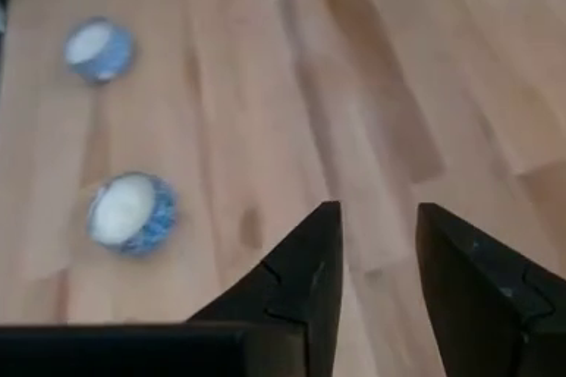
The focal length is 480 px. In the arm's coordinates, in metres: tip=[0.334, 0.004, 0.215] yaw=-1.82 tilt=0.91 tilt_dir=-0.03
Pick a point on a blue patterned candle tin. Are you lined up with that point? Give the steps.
Blue patterned candle tin: at (132, 210)
Where the gripper would land, going straight down: (455, 340)
Error right in the picture ≈ -0.223 m
Error up in the picture ≈ 0.091 m
Picture right, in the arm's axes = (cos(yaw), sin(yaw)) = (cos(-1.82), sin(-1.82)) = (-0.247, -0.969)
Picture up, in the arm's axes = (-sin(yaw), cos(yaw)) = (0.969, -0.247)
Move = error right × picture right + error up × picture up = -0.223 × (-0.247, -0.969) + 0.091 × (0.969, -0.247) = (0.143, 0.194) m
New position = tip + move = (0.334, 0.004) + (0.143, 0.194) = (0.477, 0.198) m
Length of the move = √(0.143² + 0.194²) = 0.241 m
Lined up (within 0.02 m)? 0.241 ≥ 0.02, so no
